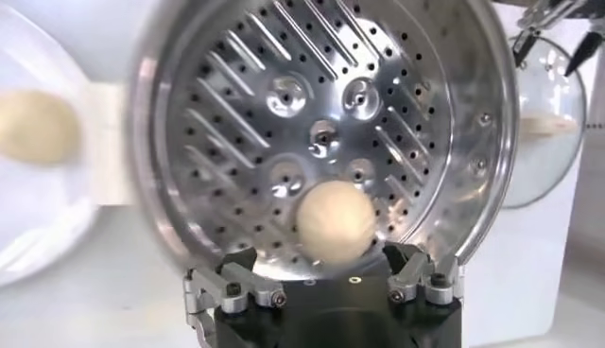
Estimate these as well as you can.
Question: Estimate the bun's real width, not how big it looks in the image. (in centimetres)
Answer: About 7.2 cm.

